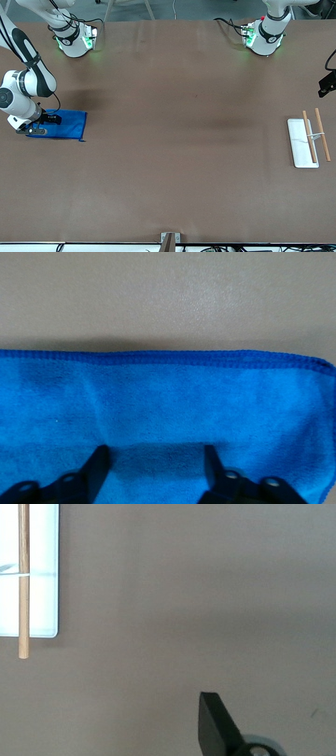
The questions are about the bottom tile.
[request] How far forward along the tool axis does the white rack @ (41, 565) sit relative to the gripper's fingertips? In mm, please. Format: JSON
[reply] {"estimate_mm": 433}
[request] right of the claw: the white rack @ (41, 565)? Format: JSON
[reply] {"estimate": false}
